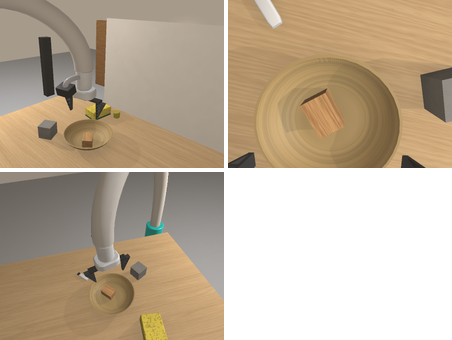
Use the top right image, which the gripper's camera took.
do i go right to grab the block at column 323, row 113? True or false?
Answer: False.
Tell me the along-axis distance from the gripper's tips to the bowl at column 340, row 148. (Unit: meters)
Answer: 0.105 m.
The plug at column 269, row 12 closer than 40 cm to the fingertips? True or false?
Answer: True.
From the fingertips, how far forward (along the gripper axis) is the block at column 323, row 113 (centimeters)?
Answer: 7.9 cm.
